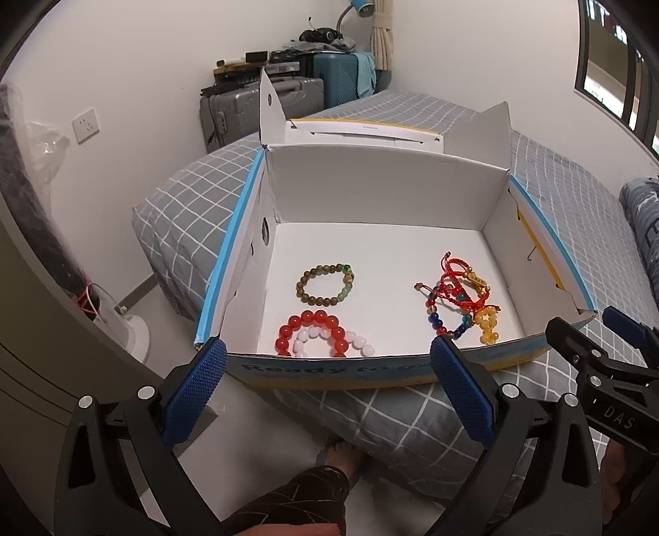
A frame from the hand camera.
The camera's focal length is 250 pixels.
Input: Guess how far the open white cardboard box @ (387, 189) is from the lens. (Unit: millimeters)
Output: 310 mm
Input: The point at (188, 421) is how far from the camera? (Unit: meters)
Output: 0.067 m
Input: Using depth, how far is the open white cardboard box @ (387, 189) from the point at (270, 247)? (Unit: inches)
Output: 6.6 in
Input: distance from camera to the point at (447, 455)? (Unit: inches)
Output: 7.1 in
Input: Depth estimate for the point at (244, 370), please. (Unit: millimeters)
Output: 156 mm
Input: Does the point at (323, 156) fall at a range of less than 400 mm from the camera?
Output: Yes
